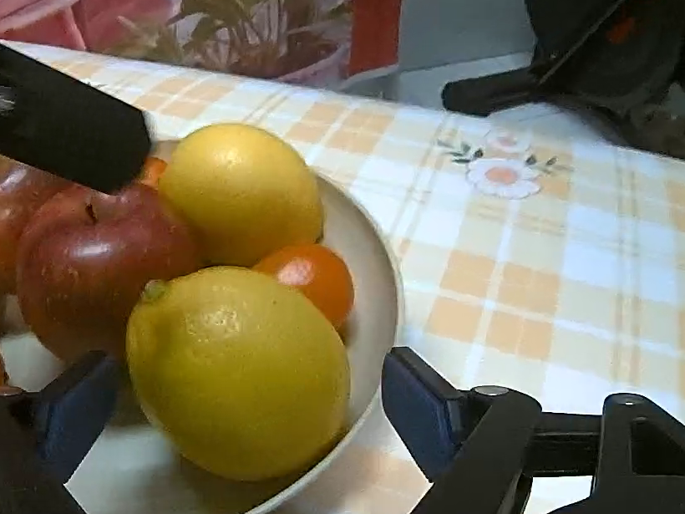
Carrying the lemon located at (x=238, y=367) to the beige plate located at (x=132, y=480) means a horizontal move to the left in the frame.
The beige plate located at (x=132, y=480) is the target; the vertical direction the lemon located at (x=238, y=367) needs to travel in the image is down.
